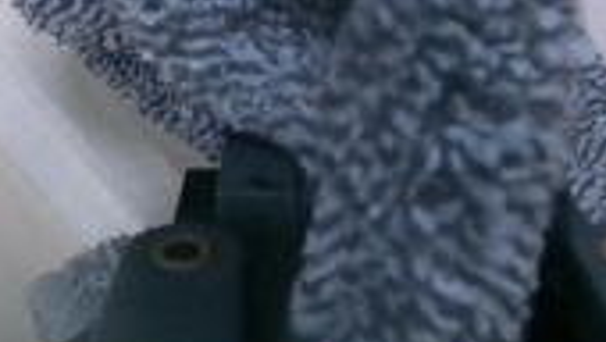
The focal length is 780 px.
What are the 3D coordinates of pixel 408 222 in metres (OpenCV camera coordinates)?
(0.009, 0.004, 0.070)

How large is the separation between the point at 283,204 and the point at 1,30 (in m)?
0.080

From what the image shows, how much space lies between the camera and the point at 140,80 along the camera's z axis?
11.7 cm

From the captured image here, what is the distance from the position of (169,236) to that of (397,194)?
0.074 feet

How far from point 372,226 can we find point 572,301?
1.9 cm

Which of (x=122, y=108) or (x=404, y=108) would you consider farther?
(x=122, y=108)

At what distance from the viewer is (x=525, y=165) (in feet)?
0.221

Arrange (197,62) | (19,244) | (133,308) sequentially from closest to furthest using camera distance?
(133,308), (197,62), (19,244)

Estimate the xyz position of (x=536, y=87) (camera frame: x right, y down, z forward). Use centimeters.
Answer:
(2.0, -0.7, 6.6)

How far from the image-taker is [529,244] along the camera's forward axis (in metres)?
0.069

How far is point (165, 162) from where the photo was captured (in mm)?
125

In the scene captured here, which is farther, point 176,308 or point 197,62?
point 197,62

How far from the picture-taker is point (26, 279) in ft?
0.413

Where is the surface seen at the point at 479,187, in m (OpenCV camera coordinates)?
(0.015, 0.001, 0.068)

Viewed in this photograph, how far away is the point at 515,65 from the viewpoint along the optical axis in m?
0.066

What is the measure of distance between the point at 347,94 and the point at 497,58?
15 millimetres

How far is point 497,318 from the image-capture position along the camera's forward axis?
69mm

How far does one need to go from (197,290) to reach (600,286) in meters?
0.035

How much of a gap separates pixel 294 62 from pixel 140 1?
0.065 ft

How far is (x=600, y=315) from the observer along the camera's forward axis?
0.066 metres

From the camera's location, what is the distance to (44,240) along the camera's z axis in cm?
12.7

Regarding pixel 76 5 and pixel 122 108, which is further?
pixel 122 108

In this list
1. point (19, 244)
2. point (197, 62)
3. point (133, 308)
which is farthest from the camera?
point (19, 244)
